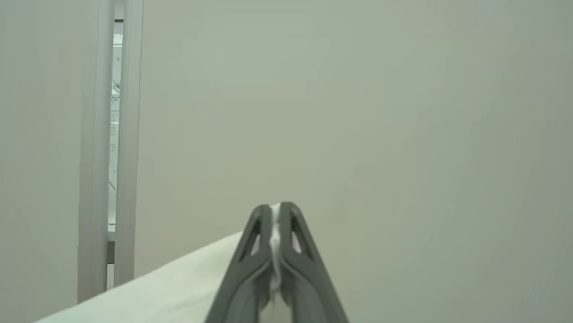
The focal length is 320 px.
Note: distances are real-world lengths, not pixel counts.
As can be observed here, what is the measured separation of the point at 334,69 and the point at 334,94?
4.5 cm

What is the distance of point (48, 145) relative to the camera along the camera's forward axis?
49.3cm

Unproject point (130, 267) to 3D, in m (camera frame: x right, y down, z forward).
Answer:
(-0.242, 0.164, 0.469)

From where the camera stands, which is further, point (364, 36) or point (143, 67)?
point (364, 36)

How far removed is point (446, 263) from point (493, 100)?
0.300 m

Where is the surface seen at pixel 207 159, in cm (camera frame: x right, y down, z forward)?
(-12.9, -0.3, 51.6)

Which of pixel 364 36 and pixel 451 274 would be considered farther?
pixel 364 36

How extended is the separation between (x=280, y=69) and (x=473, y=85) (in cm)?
34.6

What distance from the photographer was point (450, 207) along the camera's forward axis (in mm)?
553

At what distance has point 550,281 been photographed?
1.818 feet

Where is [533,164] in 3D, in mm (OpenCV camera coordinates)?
(438, 5, 586)

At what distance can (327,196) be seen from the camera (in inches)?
20.81

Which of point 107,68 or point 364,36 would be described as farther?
point 364,36

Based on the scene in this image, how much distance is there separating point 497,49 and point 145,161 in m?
0.653

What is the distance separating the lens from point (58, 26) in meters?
0.531

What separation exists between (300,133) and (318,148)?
0.040 m

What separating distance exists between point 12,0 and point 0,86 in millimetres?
156

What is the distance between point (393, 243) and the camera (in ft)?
1.733

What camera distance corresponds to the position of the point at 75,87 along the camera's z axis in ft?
1.701

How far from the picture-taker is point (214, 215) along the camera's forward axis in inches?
19.67

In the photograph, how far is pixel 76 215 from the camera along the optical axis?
1.575 ft
